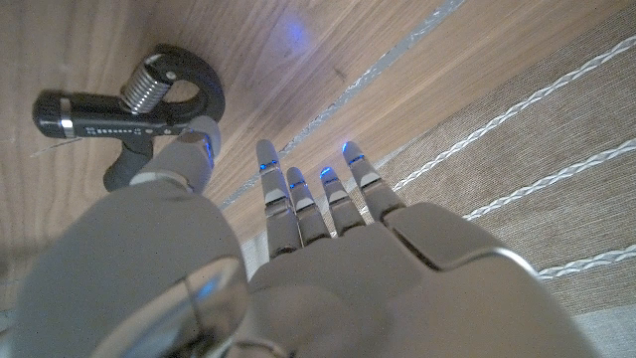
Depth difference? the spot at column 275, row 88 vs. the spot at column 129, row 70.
roughly 5.6 cm
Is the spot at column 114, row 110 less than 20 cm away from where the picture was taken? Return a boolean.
true
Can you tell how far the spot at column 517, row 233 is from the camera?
roughly 34.1 cm
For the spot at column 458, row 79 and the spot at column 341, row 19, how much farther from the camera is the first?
roughly 14.1 cm
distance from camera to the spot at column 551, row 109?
roughly 32.5 cm
